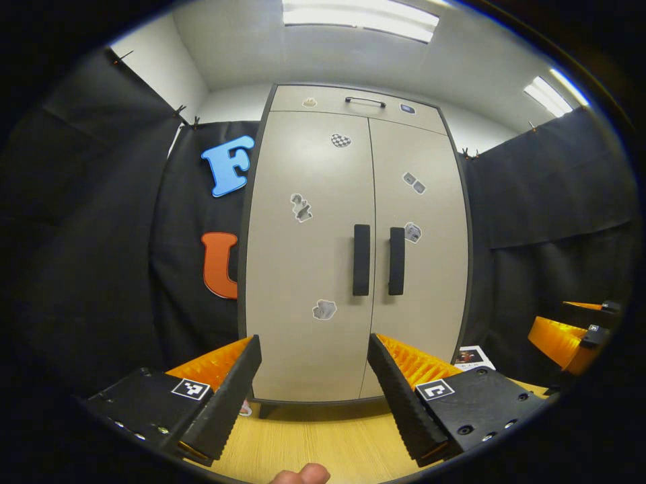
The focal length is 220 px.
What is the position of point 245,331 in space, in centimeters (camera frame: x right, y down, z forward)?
(-14.7, 19.4, 35.8)

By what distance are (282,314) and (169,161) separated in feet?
3.13

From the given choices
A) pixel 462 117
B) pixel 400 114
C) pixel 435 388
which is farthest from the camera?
pixel 462 117

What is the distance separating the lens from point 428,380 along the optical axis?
0.241 ft

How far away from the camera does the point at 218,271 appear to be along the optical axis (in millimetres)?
769

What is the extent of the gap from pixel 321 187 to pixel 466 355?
0.81m

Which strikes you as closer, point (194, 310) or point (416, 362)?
point (416, 362)

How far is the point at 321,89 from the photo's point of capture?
0.45 metres

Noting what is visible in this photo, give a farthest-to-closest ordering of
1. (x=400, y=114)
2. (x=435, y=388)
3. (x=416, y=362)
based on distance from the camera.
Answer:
1. (x=400, y=114)
2. (x=416, y=362)
3. (x=435, y=388)

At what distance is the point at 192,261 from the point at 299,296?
611 millimetres

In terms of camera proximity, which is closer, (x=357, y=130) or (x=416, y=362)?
(x=416, y=362)

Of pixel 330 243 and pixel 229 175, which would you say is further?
pixel 229 175

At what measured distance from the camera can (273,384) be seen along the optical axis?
347 mm

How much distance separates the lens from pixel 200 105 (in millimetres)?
900

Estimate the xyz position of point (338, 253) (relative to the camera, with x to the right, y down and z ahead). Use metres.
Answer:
(0.028, 0.025, 0.395)

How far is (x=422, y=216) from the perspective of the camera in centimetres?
41.8

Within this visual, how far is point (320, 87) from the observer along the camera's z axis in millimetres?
448

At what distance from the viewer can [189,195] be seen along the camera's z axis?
0.79 meters

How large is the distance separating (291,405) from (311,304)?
0.929 ft

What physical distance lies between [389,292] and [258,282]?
0.24 meters

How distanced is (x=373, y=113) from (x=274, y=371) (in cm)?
71.1

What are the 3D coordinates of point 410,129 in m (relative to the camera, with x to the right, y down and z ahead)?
(0.225, -0.329, 0.449)

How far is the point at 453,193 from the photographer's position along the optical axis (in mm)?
424
